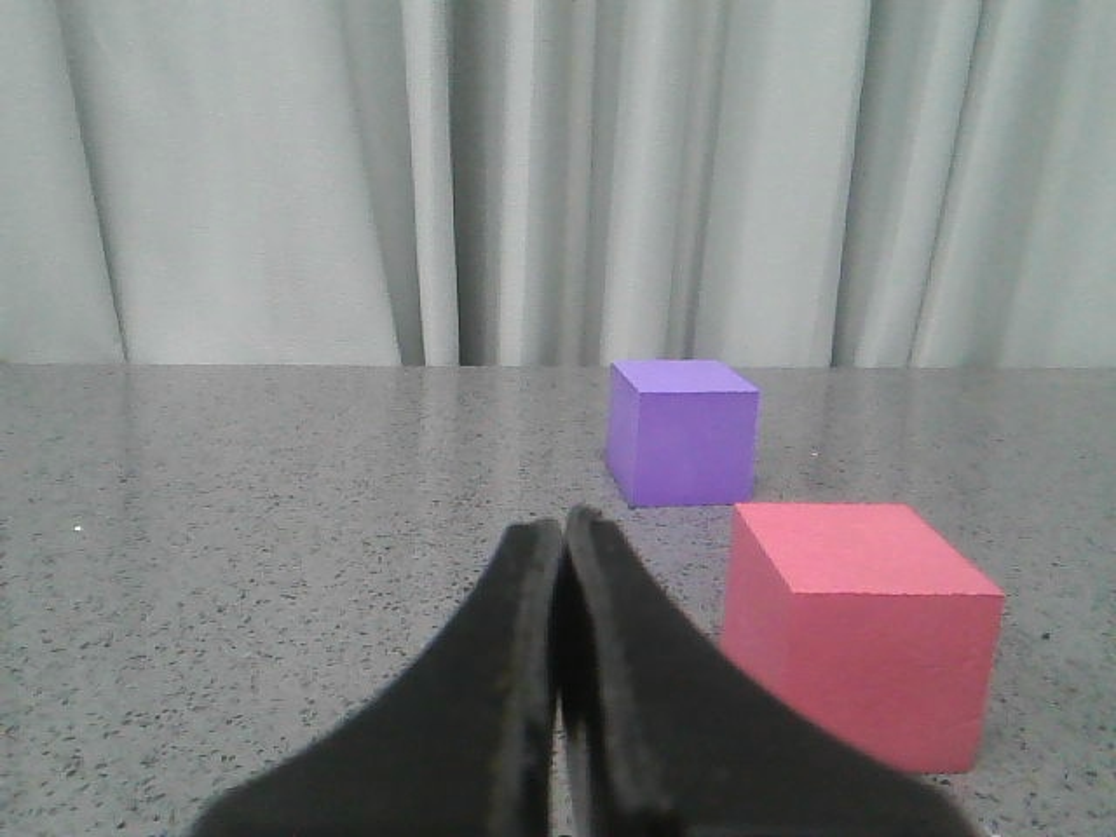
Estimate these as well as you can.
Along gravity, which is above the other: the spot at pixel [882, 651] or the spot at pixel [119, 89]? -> The spot at pixel [119, 89].
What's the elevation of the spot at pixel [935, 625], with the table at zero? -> 49 mm.
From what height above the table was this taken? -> 174 mm.
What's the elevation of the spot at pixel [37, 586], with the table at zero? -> 0 mm.
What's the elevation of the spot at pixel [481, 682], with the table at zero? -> 127 mm.
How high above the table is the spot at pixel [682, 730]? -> 130 mm.
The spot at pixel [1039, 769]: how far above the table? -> 0 mm.
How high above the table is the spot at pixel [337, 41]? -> 232 mm.
